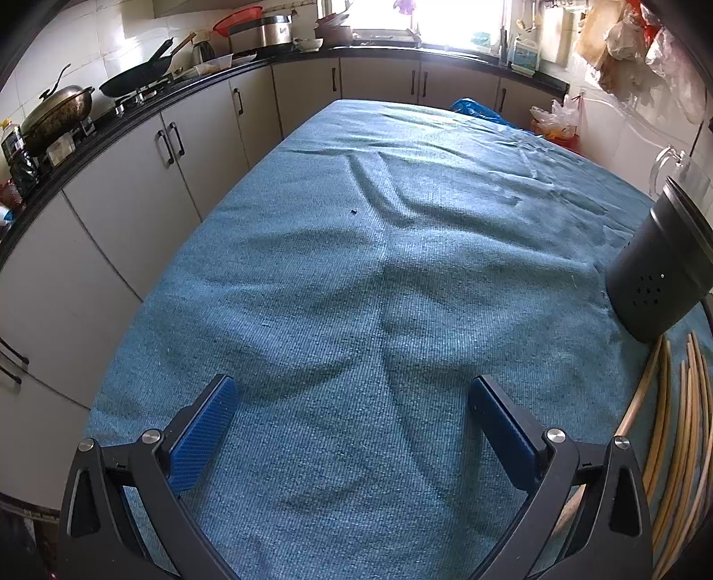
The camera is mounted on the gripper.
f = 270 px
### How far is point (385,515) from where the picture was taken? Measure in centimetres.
8.1 centimeters

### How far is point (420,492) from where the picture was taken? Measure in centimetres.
8.6 centimeters

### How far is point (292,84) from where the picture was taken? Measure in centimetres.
104.2 centimeters

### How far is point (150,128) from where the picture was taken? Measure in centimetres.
52.1 centimeters

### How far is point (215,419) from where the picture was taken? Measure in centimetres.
8.8 centimeters

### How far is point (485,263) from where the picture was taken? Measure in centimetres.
15.5 centimeters

